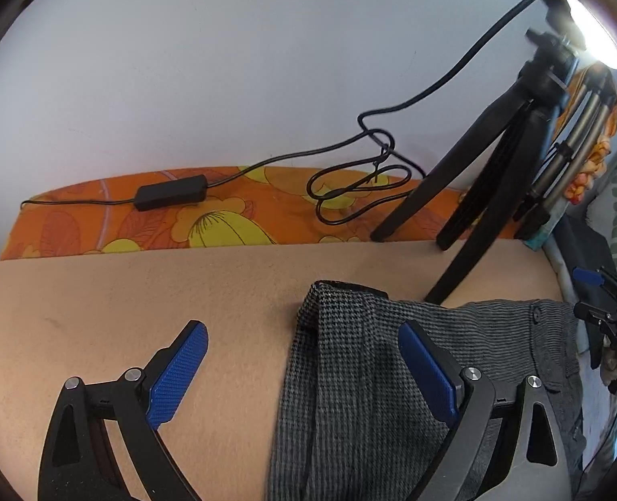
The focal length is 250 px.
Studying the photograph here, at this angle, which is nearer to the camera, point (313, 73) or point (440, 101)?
point (313, 73)

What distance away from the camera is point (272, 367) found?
12.3 centimetres

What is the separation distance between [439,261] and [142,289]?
0.741 feet

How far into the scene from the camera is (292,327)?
13.9 centimetres

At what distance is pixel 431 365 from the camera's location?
0.259ft

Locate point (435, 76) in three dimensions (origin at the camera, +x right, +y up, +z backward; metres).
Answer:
(0.106, 0.144, -0.145)

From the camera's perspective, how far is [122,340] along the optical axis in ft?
0.359

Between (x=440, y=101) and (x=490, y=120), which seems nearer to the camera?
(x=490, y=120)

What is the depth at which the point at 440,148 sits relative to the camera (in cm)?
21.7

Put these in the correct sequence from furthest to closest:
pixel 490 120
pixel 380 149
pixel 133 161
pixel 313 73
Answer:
pixel 380 149, pixel 133 161, pixel 313 73, pixel 490 120

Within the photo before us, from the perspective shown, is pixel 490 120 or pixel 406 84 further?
pixel 406 84

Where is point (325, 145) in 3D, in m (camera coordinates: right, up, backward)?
(0.015, 0.091, -0.199)

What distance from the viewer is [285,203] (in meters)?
0.189

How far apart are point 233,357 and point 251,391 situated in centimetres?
2.1

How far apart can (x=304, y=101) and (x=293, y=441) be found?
0.710ft

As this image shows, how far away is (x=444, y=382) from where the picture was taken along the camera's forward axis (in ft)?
0.220

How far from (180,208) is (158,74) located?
0.343ft

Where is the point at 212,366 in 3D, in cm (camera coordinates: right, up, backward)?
(-5.2, -6.4, -11.7)

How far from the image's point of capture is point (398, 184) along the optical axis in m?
0.234

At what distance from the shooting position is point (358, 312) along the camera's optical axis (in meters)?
0.123

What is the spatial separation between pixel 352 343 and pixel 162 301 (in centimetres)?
11.3

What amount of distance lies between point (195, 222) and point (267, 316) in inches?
3.38

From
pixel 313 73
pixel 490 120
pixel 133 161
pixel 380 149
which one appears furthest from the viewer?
pixel 380 149
